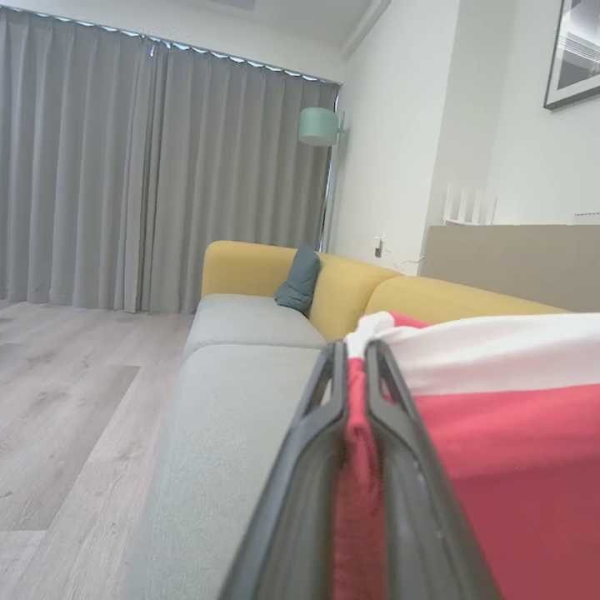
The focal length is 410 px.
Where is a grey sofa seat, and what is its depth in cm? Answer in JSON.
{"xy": [232, 327], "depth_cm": 167.5}
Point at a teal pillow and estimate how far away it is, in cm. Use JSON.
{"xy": [296, 290], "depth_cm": 232.1}
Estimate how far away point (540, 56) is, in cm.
155.9
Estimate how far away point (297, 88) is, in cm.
336.4
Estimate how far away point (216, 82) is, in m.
3.163
